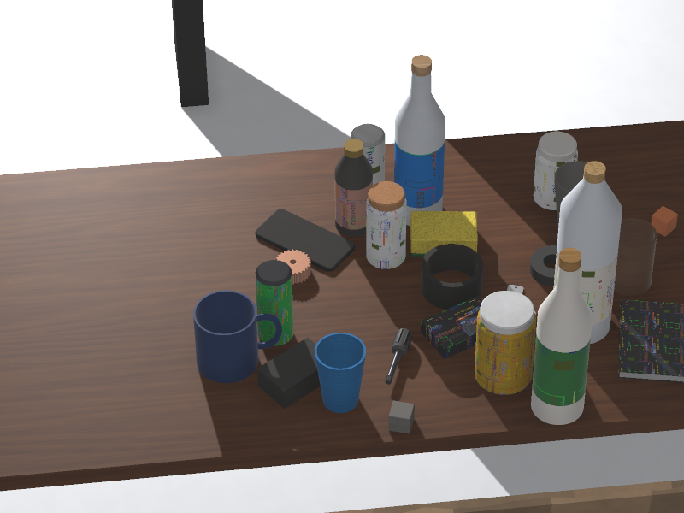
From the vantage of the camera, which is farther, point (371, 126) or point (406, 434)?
point (371, 126)

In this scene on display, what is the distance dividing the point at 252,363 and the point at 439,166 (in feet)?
1.432

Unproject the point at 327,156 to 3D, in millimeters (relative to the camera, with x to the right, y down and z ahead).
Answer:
(-24, -161, 3802)

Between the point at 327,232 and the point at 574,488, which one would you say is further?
the point at 574,488

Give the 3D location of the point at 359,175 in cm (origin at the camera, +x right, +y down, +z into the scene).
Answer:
(2.7, -12.2, 358.7)

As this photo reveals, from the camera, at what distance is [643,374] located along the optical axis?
11.293ft

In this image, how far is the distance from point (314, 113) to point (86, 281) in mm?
1353

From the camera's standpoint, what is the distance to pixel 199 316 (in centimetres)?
344.2

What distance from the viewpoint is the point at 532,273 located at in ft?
11.807

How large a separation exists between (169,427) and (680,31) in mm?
2062

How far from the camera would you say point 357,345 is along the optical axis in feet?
11.069

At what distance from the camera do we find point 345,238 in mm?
3652

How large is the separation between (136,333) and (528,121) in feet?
5.067

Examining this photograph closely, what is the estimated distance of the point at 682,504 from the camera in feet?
9.629

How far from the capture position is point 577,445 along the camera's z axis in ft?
13.832

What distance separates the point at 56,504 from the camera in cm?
412.5

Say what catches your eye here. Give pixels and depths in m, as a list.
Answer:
- mug (229, 336): 3.380 m
- bottle (420, 143): 3.562 m
